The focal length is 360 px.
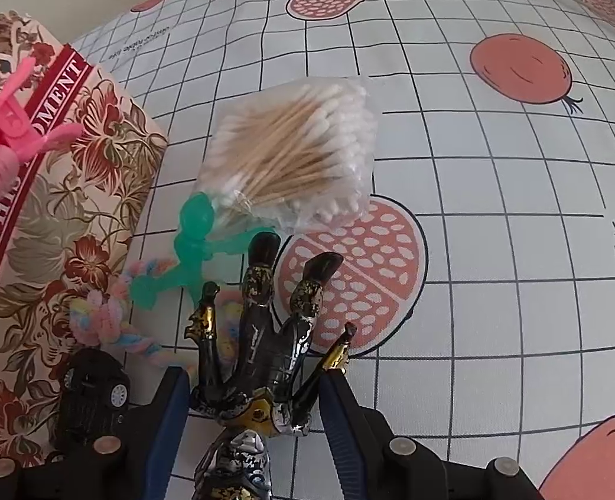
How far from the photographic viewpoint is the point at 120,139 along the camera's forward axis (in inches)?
6.37

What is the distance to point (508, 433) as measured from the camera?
109 millimetres

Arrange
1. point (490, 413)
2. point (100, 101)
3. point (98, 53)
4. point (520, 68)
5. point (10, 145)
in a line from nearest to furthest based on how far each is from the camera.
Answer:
point (10, 145) → point (490, 413) → point (100, 101) → point (520, 68) → point (98, 53)

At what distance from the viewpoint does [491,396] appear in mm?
117

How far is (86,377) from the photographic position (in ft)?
0.42

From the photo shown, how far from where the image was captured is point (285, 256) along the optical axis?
0.513 ft

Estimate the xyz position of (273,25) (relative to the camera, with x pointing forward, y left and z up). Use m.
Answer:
(0.224, 0.018, 0.161)

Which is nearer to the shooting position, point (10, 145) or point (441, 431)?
point (10, 145)

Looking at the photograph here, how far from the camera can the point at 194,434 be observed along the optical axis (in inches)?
5.29

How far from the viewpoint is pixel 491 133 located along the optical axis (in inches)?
6.16

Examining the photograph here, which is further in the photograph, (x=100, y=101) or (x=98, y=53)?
(x=98, y=53)

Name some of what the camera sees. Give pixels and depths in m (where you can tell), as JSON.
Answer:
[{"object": "small black toy car", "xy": [91, 396], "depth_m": 0.122}, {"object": "pastel rope", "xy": [108, 314]}]

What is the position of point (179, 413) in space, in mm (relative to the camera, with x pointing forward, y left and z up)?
(92, 36, -47)

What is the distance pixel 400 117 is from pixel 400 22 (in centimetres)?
9.0

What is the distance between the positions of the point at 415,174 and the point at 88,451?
15.8 cm

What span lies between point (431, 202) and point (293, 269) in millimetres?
67

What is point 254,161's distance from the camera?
144mm

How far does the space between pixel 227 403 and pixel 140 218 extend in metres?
0.12
